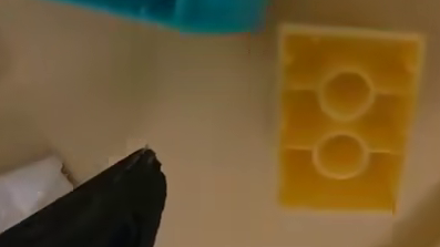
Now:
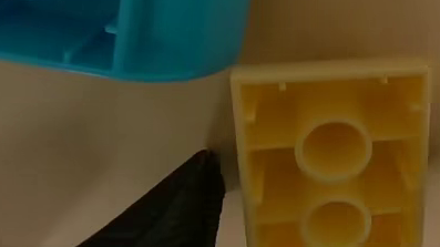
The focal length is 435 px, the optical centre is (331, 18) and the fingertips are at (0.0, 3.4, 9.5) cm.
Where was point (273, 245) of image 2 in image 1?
[290, 167]
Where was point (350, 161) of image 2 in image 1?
[356, 105]
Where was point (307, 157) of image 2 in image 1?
[326, 98]
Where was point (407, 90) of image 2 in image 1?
[405, 54]
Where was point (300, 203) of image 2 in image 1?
[315, 134]
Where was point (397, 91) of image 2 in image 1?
[396, 54]
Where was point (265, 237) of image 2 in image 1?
[285, 159]
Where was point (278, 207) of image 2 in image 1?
[297, 136]
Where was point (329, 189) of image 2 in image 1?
[339, 125]
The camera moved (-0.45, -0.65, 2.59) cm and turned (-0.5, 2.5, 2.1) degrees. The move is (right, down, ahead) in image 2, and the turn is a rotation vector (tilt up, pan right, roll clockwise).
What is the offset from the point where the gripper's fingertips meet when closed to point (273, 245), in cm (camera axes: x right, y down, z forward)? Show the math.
Match in image 1: (290, 167)
Lens distortion: small
Without the rotation = (290, 167) rotated by (0.5, -2.5, -2.1) degrees = (276, 165)
Parallax in y = 165 − 245 = -80 px
Pixels from centre = 165 − 18 = 147 px
Depth = (focal length × move down − pixels from centre × move ahead) ÷ parallax = (435 × (-0.65) − 147 × 2.59) ÷ (-80) = (-282.75 − 380.73) ÷ (-80) = -663.48 ÷ (-80) = 8.3 cm
Right of the camera = (x − centre x) × depth ÷ focal length = (273 − 331) × 8.3 ÷ 435 = -1.1 cm
Down from the camera = (y − centre y) × depth ÷ focal length = (245 − 18) × 8.3 ÷ 435 = 4.3 cm
Offset = (right, down, depth) − fingertips = (-1.1, 4.3, 8.3) − (0.0, 3.4, 9.5) = (-1.1, 0.9, -1.2) cm
Is that point where the fingertips would close? yes
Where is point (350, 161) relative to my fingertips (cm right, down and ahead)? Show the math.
Match in image 1: (356, 105)
Lens distortion: small
Without the rotation = (356, 105) rotated by (0.5, -2.5, -2.1) degrees = (340, 100)
Parallax in y = 100 − 161 = -61 px
Pixels from centre = 100 − 18 = 82 px
Depth = (focal length × move down − pixels from centre × move ahead) ÷ parallax = (435 × (-0.65) − 82 × 2.59) ÷ (-61) = (-282.75 − 212.38) ÷ (-61) = -495.13 ÷ (-61) = 8.1 cm
Right of the camera = (x − centre x) × depth ÷ focal length = (350 − 331) × 8.1 ÷ 435 = 0.4 cm
Down from the camera = (y − centre y) × depth ÷ focal length = (161 − 18) × 8.1 ÷ 435 = 2.7 cm
Offset = (right, down, depth) − fingertips = (0.4, 2.7, 8.1) − (0.0, 3.4, 9.5) = (0.4, -0.7, -1.4) cm
Is that point where the fingertips would close? maybe
